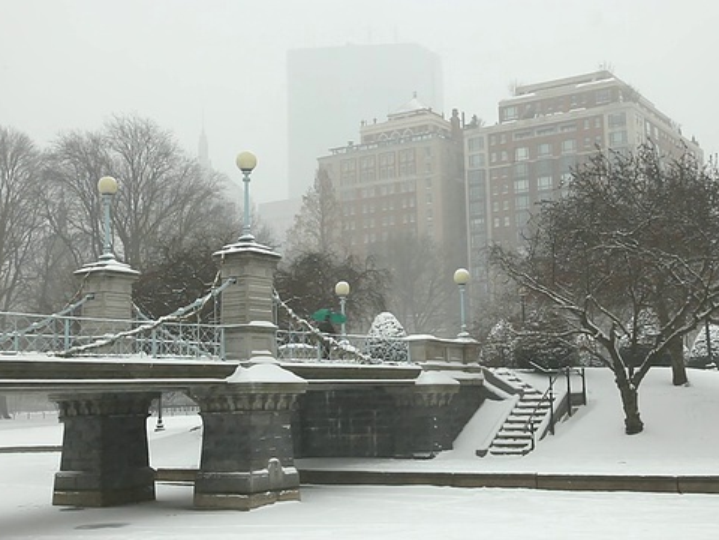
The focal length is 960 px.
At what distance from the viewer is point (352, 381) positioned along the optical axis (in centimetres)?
2416

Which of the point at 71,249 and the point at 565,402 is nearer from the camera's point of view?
the point at 565,402

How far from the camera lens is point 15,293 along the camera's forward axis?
59999mm

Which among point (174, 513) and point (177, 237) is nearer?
point (174, 513)

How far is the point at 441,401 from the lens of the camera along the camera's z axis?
93.0ft

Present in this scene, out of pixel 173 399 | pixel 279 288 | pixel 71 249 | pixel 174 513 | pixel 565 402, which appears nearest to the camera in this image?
pixel 174 513

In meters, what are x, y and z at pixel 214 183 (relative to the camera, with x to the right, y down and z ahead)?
(-9.26, -5.52, 61.93)

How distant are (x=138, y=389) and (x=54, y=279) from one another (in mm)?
40800

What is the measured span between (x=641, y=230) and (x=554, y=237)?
306 centimetres

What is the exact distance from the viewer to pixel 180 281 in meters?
40.8

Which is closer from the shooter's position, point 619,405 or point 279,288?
point 619,405

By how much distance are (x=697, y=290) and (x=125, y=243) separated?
33234 mm

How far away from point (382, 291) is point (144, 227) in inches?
635

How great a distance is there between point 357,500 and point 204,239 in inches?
1122

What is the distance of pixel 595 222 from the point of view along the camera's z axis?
29.3m

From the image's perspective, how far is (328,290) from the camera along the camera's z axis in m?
47.0

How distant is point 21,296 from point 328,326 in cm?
3582

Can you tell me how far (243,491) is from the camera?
1995cm

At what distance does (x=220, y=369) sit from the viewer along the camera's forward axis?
66.1 ft

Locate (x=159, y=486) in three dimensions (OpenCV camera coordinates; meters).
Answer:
(-5.65, 6.12, 27.35)

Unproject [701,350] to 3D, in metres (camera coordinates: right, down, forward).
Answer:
(13.50, 3.16, 37.55)

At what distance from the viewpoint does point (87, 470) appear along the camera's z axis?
2204 cm

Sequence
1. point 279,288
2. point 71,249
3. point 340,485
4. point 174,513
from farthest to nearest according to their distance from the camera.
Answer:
point 71,249
point 279,288
point 340,485
point 174,513
